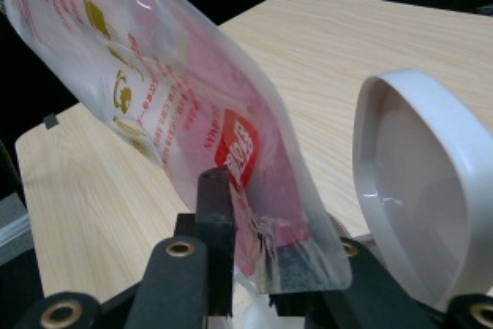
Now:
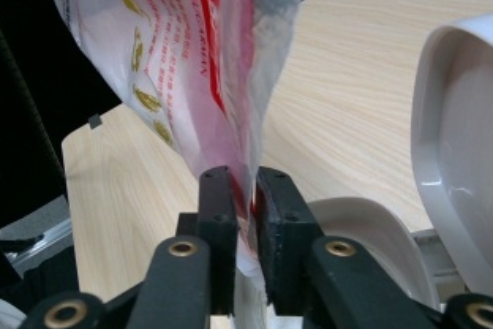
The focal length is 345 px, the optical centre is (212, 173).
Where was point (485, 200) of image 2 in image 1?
[408, 211]
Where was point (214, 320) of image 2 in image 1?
hidden
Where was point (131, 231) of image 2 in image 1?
[95, 235]
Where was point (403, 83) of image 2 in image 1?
[348, 91]
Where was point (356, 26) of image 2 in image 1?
[306, 34]
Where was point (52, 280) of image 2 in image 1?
[12, 288]
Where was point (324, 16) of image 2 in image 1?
[278, 23]
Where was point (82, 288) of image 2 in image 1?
[47, 294]
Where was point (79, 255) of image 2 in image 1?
[42, 261]
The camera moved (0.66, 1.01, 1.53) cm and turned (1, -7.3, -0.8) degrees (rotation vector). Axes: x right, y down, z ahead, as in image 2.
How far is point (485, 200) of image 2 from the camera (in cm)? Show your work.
Match in image 1: (408, 211)
Lens distortion: small
With the camera's turn undone = (408, 211) rotated by (-1, 7.3, 0.8) degrees = (471, 224)
Parallax in y = 224 − 200 = 24 px
Pixels from centre = 224 − 173 = 51 px
Depth = (focal length × move down − pixels from centre × move ahead) / parallax = (345 × 1.01 − 51 × 1.53) / 24 = (348.45 − 78.03) / 24 = 270.42 / 24 = 11.3 cm
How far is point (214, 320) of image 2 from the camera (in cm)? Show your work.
Match in image 1: hidden, so can't triangulate
Depth ≈ 24.9 cm
